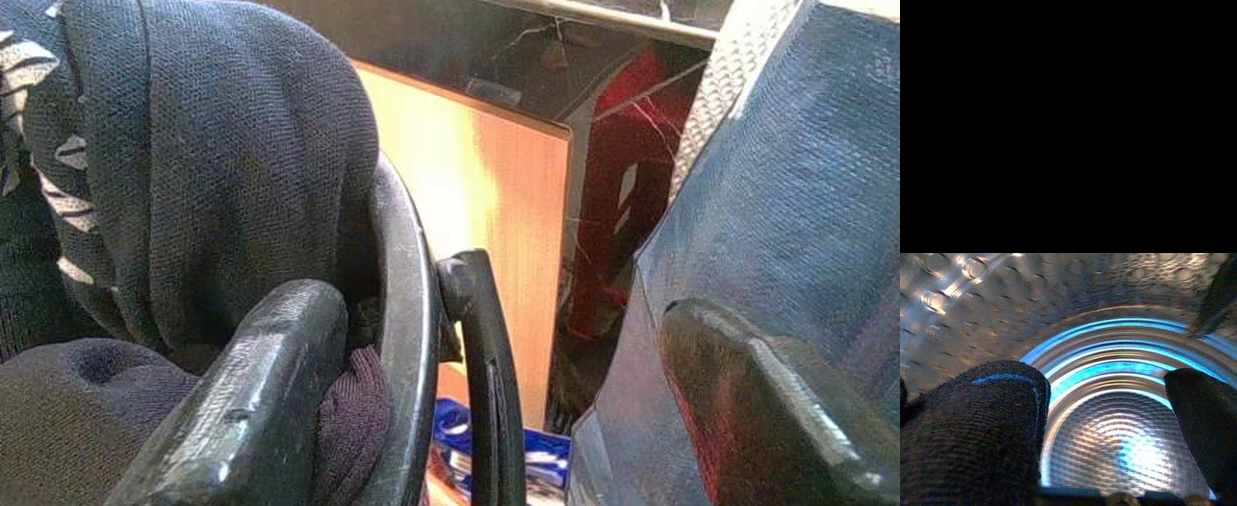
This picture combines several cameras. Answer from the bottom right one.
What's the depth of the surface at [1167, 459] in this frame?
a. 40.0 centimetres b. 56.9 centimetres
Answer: a
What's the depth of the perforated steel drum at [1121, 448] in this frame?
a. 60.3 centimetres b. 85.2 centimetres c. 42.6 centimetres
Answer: c
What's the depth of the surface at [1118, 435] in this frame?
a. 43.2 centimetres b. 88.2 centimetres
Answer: a
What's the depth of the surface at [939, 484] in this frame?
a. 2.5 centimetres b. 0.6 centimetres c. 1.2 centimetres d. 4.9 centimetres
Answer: d
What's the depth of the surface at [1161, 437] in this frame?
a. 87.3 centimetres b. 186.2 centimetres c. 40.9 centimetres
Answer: c
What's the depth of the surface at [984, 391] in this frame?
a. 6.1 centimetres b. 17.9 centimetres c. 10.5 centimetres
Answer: a
